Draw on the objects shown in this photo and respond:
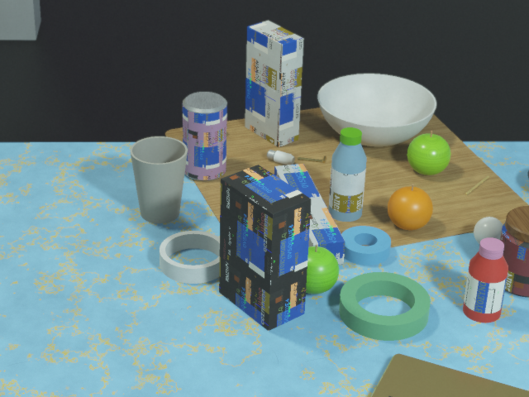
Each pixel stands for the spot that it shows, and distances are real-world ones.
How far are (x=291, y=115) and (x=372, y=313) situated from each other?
0.488 metres

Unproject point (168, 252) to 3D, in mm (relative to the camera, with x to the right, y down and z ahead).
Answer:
(-131, 74, 1622)

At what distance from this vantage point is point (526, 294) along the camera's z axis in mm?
1562

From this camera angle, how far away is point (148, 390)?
4.562ft

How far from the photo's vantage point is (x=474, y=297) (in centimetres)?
150.8

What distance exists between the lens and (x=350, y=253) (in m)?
1.622

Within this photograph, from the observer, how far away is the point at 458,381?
4.602 feet

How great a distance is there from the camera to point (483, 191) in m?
1.799

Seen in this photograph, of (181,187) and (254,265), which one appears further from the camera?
(181,187)

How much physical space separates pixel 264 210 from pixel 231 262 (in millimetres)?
126

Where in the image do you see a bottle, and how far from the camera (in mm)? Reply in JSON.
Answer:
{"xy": [486, 282], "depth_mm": 1489}

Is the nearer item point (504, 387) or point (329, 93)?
point (504, 387)

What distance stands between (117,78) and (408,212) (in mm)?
2190

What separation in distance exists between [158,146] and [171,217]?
0.104m

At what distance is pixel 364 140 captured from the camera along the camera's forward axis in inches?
73.35

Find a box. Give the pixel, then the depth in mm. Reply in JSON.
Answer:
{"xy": [274, 83], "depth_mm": 1851}

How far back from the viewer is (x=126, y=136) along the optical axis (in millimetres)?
3401

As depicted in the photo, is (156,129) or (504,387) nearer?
(504,387)

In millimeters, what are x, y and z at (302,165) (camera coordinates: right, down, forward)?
(56, -49, 1773)
